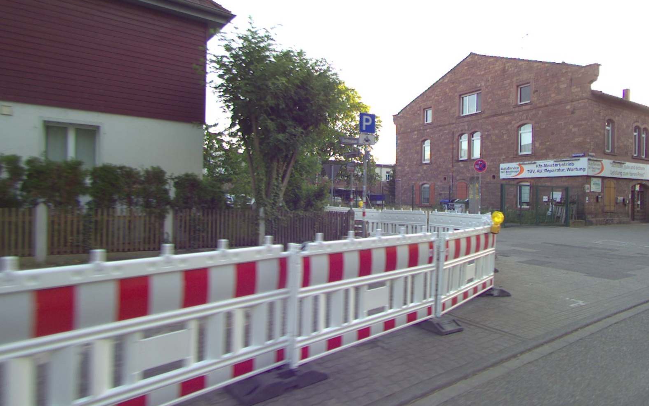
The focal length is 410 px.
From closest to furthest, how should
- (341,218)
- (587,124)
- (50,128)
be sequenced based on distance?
(50,128) → (341,218) → (587,124)

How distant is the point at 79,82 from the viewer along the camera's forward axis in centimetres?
949

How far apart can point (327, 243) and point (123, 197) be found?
16.9ft

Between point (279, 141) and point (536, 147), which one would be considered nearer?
point (279, 141)

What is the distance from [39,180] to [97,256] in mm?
1700

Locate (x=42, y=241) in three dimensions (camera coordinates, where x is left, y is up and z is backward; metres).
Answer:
(5.23, -0.68, -7.91)

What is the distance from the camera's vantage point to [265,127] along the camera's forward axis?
408 inches

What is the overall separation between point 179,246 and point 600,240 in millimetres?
14216

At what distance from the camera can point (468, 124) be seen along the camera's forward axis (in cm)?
3118

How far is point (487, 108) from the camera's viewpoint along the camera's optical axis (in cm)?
2954

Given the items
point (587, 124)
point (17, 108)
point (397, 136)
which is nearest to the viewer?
point (17, 108)

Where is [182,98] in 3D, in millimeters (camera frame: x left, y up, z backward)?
(3645, 2586, -10725)

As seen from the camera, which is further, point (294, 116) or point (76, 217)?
point (294, 116)

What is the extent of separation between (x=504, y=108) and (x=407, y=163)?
10.9m

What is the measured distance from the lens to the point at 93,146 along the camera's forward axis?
33.1ft

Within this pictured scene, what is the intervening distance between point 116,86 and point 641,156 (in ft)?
102

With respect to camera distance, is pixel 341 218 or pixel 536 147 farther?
pixel 536 147

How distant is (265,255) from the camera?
10056 millimetres

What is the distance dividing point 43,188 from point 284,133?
4.75 meters

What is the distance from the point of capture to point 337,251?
867 cm

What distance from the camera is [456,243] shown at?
16.7 feet

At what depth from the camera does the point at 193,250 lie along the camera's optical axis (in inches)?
369

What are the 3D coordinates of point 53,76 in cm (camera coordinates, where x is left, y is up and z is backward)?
(593, 267, -924)
